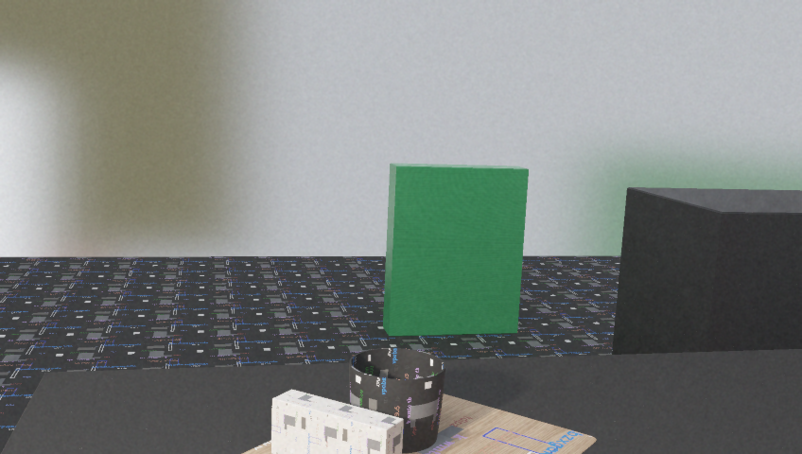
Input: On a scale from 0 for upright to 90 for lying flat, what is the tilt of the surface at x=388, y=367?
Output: 2 degrees
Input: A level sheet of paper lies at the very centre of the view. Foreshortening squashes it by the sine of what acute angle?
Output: 10 degrees
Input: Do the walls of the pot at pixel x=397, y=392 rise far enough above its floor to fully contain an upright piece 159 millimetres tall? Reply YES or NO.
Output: NO
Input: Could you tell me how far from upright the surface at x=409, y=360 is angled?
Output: 2 degrees
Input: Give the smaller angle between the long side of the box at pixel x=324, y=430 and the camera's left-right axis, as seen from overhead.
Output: 30 degrees
